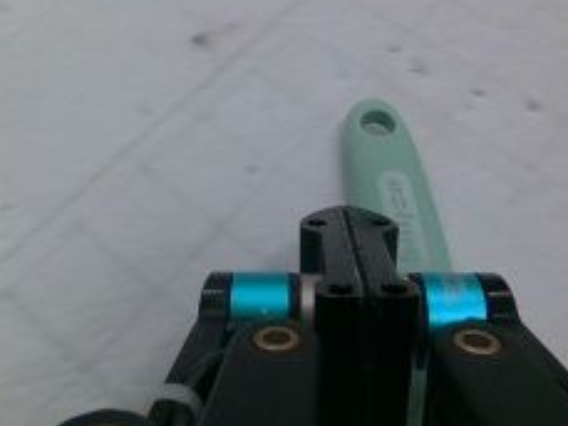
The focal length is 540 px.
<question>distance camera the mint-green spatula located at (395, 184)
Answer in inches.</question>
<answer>4.3</answer>
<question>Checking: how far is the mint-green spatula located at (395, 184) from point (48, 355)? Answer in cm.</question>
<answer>7.7</answer>
